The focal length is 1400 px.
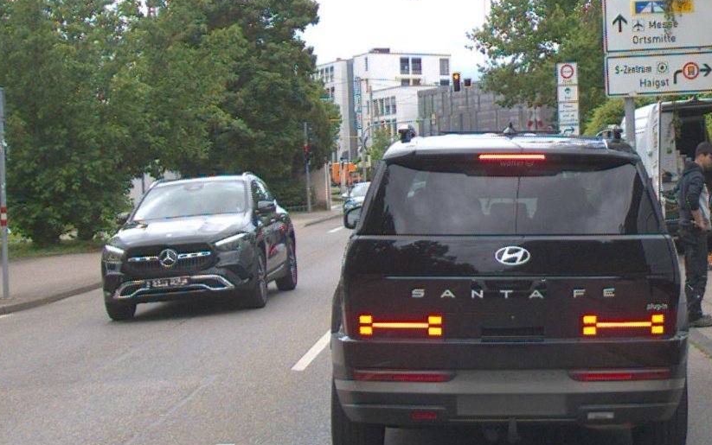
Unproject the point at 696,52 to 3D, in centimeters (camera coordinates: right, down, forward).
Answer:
(581, -277, 2339)

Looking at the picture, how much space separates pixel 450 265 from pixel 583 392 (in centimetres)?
87

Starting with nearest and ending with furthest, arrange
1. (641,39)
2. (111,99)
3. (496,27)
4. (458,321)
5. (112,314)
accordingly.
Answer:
(458,321), (112,314), (641,39), (111,99), (496,27)

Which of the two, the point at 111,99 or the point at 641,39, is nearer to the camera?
the point at 641,39

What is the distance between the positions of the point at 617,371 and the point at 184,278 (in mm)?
10721

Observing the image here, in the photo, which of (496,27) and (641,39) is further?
(496,27)

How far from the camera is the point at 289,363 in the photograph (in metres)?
11.6

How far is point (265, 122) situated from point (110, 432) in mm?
52093

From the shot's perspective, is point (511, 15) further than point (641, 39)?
Yes

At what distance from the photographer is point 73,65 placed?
109ft

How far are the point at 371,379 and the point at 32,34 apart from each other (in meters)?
27.7

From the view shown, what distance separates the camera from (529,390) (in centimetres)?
670

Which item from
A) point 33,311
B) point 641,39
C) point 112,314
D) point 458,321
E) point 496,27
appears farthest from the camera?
point 496,27

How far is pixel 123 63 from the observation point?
3415cm

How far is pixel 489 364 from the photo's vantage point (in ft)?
21.9

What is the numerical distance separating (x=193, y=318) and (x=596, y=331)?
10464mm

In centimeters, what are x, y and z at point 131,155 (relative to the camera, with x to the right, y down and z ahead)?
(-575, -168, 3708)

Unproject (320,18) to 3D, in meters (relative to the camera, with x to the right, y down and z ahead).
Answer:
(-1.57, -8.71, 62.83)

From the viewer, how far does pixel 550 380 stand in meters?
6.66

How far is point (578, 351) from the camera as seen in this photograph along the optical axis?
6.61 m

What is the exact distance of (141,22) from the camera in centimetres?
3671

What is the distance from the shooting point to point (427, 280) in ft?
21.9

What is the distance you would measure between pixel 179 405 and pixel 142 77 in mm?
25976
